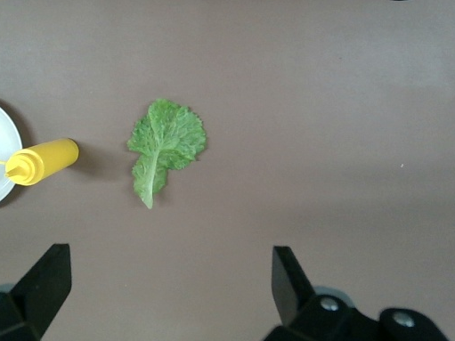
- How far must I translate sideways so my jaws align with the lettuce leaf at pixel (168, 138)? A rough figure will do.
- The left-right offset of the lettuce leaf at pixel (168, 138) with respect to the end effector is 31 mm left.
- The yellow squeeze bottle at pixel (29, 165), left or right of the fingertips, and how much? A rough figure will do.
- With respect to the gripper tips, the lateral displacement of the yellow squeeze bottle at pixel (29, 165) is 195 mm left.
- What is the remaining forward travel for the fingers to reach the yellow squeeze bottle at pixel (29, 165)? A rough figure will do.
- Along the tool axis, the yellow squeeze bottle at pixel (29, 165) sits beyond the tool tip by 265 mm.
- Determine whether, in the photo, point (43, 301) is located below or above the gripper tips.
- Point (43, 301) appears below the gripper tips in the photo.
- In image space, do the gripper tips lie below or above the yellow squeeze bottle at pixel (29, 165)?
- The gripper tips appear below the yellow squeeze bottle at pixel (29, 165) in the shot.
